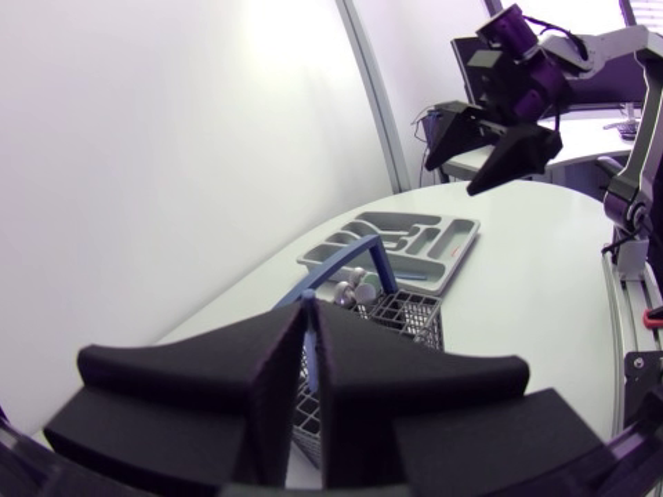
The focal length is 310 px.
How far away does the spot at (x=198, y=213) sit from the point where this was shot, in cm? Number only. 77.0
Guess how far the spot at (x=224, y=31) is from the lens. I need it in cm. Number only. 76.5
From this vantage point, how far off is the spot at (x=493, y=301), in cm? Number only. 48.0
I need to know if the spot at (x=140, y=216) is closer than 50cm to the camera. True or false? false
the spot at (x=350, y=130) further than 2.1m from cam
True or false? false
